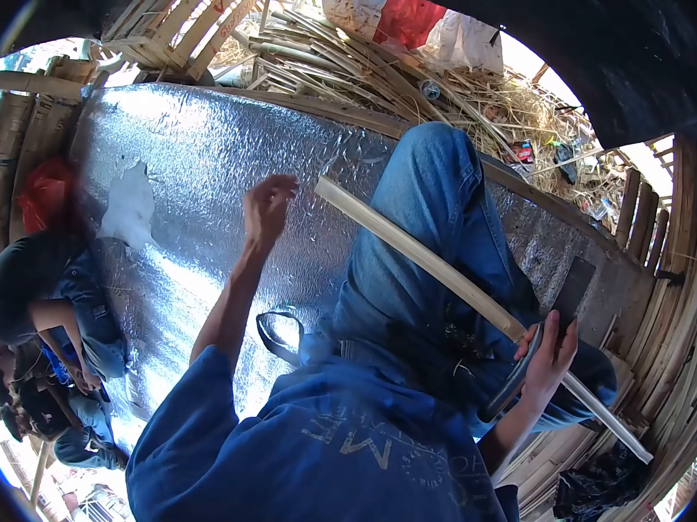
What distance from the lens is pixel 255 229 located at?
0.360m

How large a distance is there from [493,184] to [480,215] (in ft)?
0.503

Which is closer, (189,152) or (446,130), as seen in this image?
(446,130)

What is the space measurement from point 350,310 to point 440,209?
0.198m

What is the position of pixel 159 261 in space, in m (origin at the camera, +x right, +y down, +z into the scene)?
(-0.475, 0.003, 0.552)

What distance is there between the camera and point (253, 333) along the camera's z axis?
1.833 feet

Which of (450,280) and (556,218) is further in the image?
(556,218)

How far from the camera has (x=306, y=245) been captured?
1.592 feet

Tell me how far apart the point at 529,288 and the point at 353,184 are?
0.386 m

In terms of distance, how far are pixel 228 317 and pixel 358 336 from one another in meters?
0.191

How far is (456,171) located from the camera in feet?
1.058

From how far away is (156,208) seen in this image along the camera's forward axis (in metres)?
0.513

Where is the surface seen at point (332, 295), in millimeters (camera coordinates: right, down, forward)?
(-30, 65, 498)

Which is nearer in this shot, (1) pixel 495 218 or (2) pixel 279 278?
(1) pixel 495 218

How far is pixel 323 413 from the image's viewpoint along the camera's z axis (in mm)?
245

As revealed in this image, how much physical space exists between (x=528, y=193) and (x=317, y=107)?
455 millimetres

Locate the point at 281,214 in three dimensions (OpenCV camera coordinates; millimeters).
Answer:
(-99, -69, 384)

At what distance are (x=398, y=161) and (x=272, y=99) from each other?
1.061 ft

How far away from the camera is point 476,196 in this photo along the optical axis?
34.6 centimetres

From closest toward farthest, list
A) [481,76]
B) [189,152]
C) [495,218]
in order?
[495,218]
[189,152]
[481,76]

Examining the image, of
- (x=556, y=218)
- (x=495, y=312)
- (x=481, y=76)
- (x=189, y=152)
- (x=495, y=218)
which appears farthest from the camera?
(x=481, y=76)

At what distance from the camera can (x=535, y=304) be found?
1.362 ft

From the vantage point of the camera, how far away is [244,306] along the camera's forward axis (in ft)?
1.200
